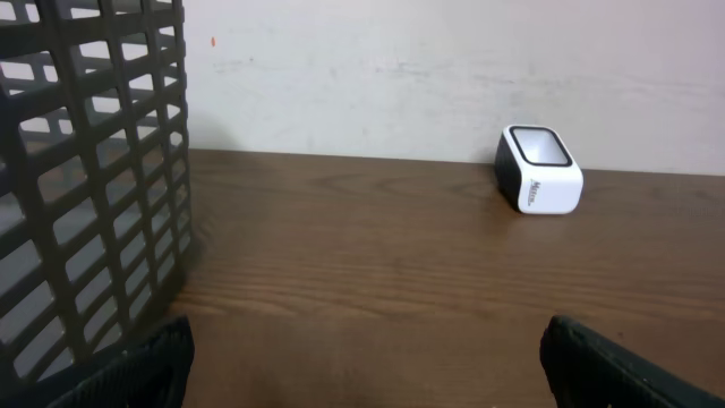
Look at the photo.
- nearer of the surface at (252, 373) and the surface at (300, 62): The surface at (252, 373).
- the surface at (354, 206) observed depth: 48.4 cm.
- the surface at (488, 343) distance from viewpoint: 30.7 cm.
